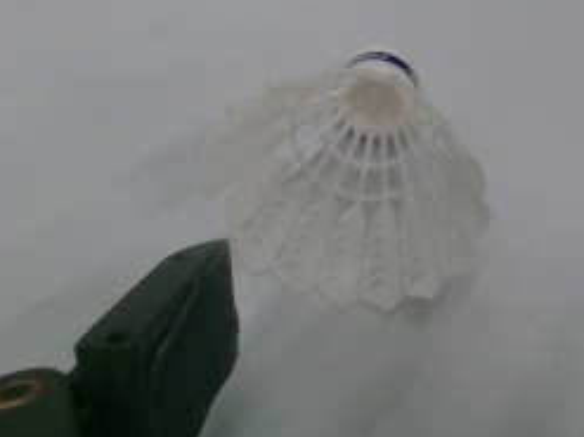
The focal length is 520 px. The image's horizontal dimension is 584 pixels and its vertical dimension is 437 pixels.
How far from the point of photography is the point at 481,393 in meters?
0.12

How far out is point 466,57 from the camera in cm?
19.5

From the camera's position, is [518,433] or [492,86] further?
[492,86]

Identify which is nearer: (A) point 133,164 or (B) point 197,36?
(A) point 133,164

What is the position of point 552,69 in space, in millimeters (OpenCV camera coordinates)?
(107, -62, 200)

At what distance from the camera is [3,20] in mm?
168

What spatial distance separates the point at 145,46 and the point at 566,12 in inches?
7.28

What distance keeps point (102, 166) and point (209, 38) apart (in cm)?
6.1

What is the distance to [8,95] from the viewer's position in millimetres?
153

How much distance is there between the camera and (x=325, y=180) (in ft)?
0.50

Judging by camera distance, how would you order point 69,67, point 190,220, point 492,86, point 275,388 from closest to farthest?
point 275,388 → point 190,220 → point 69,67 → point 492,86

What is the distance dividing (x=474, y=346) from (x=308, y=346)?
0.04m

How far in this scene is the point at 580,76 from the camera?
0.20m

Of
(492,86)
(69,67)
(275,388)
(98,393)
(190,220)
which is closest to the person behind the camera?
(98,393)

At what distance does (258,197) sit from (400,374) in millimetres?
61

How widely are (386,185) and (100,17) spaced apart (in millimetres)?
106

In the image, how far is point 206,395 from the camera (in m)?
0.08

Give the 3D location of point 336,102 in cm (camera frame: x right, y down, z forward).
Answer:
(1.5, -3.7, 16.6)

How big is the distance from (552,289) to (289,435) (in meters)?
0.09

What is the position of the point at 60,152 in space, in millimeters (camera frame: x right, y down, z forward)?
(-60, -17, 146)

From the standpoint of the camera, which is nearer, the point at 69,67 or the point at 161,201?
the point at 161,201

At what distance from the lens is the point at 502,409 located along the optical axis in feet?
0.40

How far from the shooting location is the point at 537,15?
0.22 m
